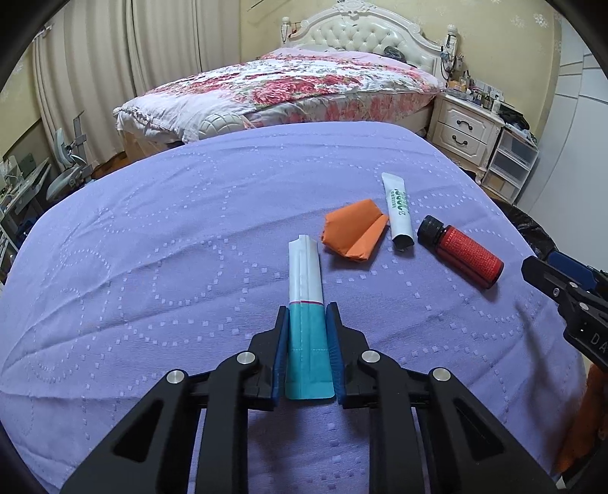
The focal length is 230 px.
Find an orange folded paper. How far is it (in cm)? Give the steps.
Position in the image: (352, 232)
Edges: (329, 212), (379, 241)
Apparent size = √((379 − 329)² + (241 − 212)²) = 58 px
Actual size ≈ 3.9 cm
Distance = focal length × actual size / apparent size = 230 × 3.9 / 58 = 15.5 cm
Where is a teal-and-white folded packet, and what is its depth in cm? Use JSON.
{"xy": [306, 289], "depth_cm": 12.3}
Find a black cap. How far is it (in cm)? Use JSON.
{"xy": [431, 231], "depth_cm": 15.1}
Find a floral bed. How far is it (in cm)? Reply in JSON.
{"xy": [289, 87], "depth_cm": 49.7}
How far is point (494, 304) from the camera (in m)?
0.12
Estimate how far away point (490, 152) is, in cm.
113.7
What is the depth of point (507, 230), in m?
0.17
